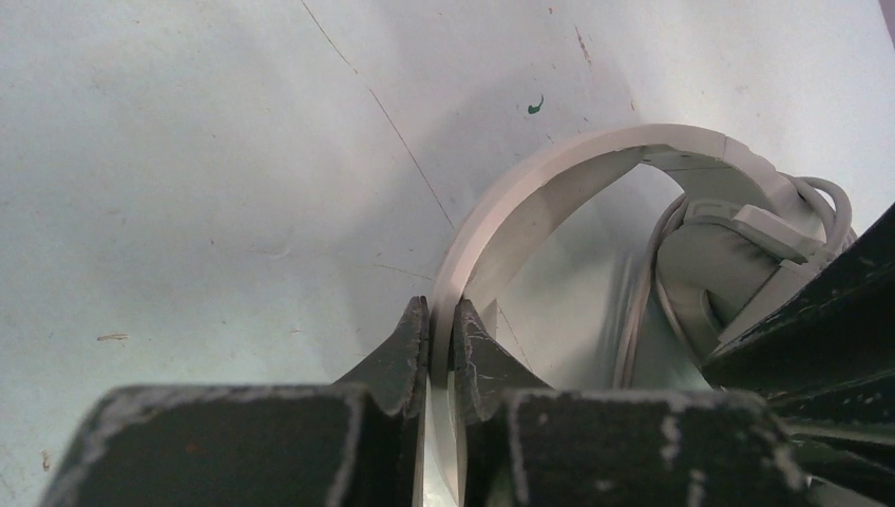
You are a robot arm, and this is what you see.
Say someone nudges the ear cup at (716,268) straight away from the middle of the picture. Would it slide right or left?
Right.

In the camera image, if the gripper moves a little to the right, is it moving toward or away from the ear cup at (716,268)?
Toward.

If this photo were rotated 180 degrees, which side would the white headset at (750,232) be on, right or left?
Left.

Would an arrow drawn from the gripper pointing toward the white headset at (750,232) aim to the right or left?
Right.

